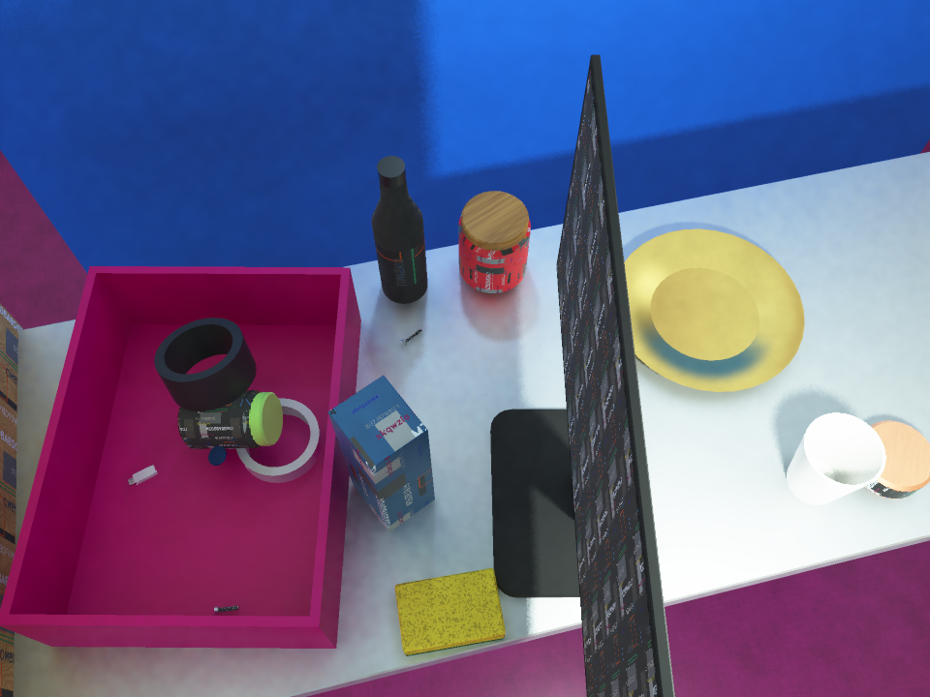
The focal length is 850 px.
(1) what depth is the plug located at [142, 475] at
Solution: approx. 38.5 inches
(2) Which one is farther, camera-wise: the spot at [482, 410] or the monitor located at [596, 450]?
Solution: the spot at [482, 410]
(3) Looking at this photo, what's the depth of the box located at [385, 452]?
Solution: approx. 30.9 inches
(4) The spot at [715, 285] vs the spot at [464, 635]: how much deeper into the scene is the first?
Solution: approx. 9.2 inches
(5) Measure the plug located at [142, 475] to the monitor located at [596, 450], straight line.
Solution: approx. 21.5 inches
